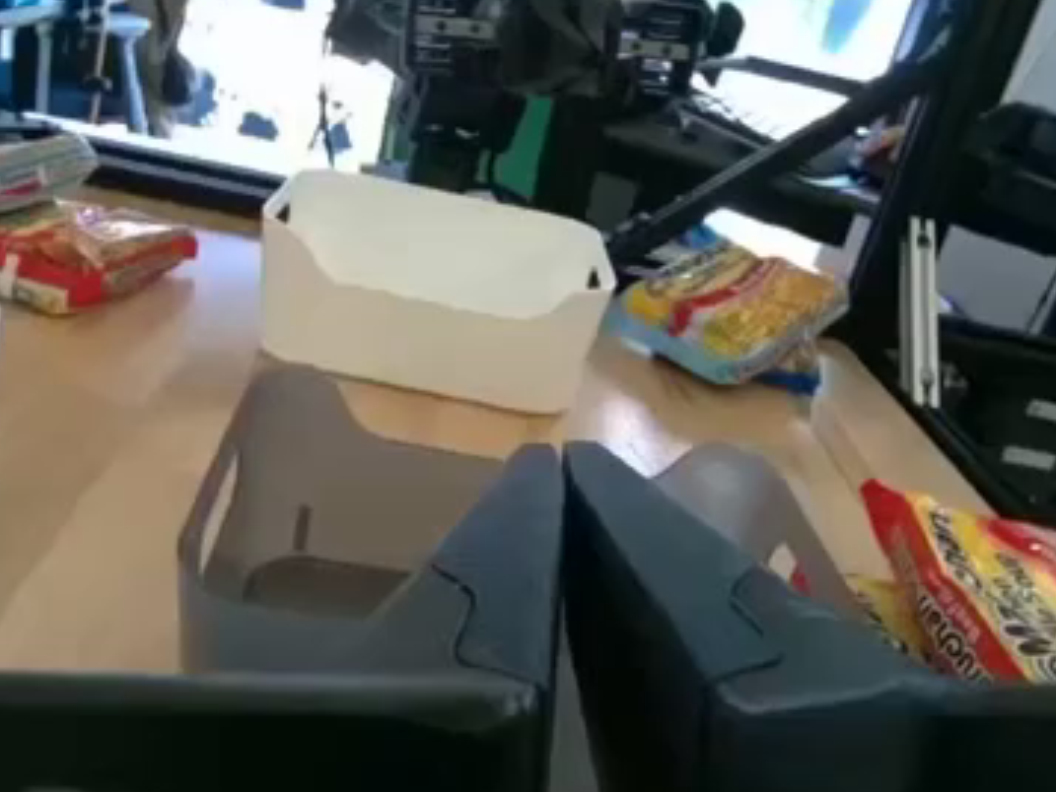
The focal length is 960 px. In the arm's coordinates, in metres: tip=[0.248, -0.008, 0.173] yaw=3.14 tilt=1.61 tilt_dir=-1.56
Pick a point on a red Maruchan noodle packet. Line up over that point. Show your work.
Red Maruchan noodle packet: pixel (1036, 607)
Going straight down, the gripper lands: below the picture
Error right in the picture ~ 0.225 m
Error up in the picture ~ 0.194 m
Picture right, in the arm's axes = (cos(yaw), sin(yaw)) = (cos(3.14), sin(3.14)) = (-1.000, 0.002)
Picture up, in the arm's axes = (-sin(yaw), cos(yaw)) = (-0.002, -1.000)
Move = error right * picture right + error up * picture up = 0.225 * (-1.000, 0.002) + 0.194 * (-0.002, -1.000) = (-0.225, -0.194) m
Goal = tip + move = (0.248, -0.008) + (-0.225, -0.194) = (0.023, -0.202) m
Length of the move = sqrt((-0.225)**2 + (-0.194)**2) = 0.297 m
Already lined up (within 0.02 m)? 0.297 >= 0.02, so no
